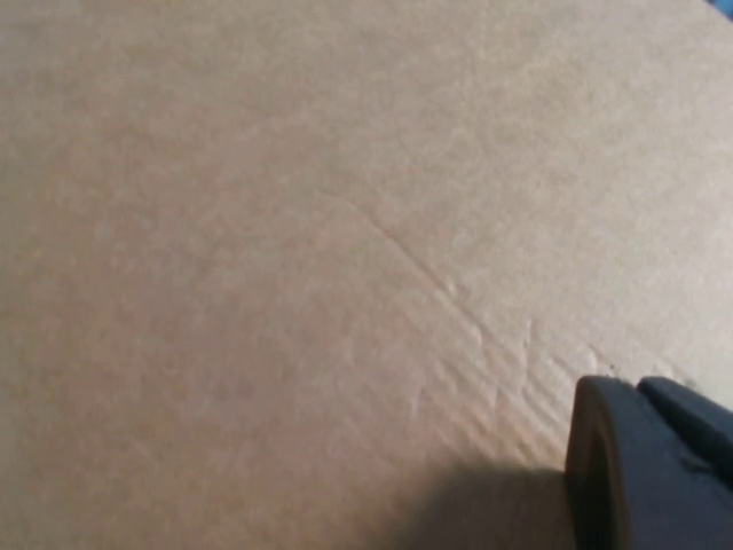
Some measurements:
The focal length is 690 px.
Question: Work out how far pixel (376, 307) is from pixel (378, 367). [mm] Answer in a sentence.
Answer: Measured in 3D, the distance from pixel (376, 307) to pixel (378, 367) is 12 mm.

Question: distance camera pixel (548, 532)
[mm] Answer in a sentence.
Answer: In this image, the depth of pixel (548, 532) is roughly 116 mm.

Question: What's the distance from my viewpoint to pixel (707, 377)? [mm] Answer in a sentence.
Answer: Relative to the camera, pixel (707, 377) sits at a depth of 142 mm.

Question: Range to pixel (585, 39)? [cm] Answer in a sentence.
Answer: The camera is separated from pixel (585, 39) by 19.6 cm.

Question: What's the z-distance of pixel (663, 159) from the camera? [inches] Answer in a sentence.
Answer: The distance between the lens and pixel (663, 159) is 6.9 in.

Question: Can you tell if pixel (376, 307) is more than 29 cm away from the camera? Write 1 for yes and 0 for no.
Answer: 0

